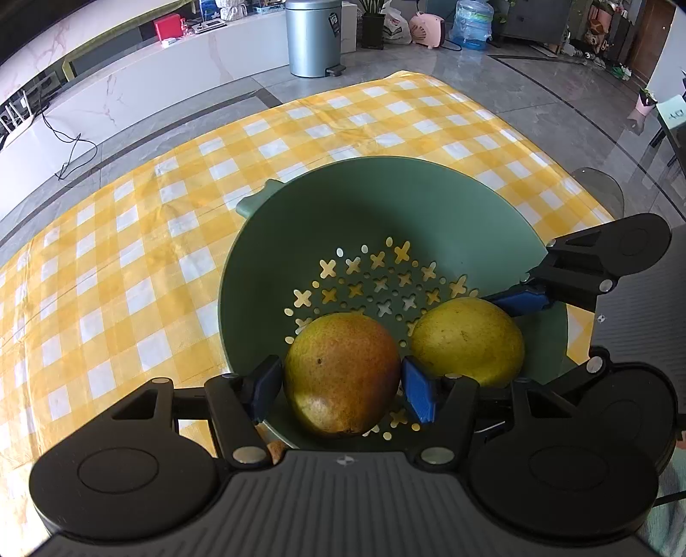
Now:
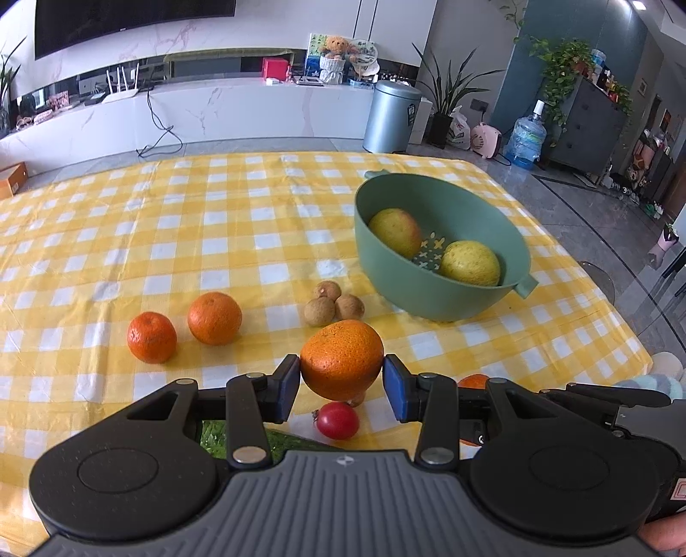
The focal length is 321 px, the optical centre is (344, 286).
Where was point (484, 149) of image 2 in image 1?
[428, 39]
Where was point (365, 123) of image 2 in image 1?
[286, 48]
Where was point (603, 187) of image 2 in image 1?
[565, 55]
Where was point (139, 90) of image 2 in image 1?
[35, 115]
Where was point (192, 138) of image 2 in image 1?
[104, 135]
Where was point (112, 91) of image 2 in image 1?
[10, 130]
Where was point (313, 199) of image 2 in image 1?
[198, 233]
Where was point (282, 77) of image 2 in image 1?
[179, 33]
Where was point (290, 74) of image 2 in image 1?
[186, 26]
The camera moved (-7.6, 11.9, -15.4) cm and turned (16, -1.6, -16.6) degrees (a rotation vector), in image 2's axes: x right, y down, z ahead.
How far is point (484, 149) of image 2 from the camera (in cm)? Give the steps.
In image 1: (428, 39)
Lens distortion: too large to triangulate
Estimated depth ≈ 200.1 cm
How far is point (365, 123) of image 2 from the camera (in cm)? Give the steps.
In image 1: (286, 48)
Lens distortion: too large to triangulate
Estimated depth ≈ 169.0 cm
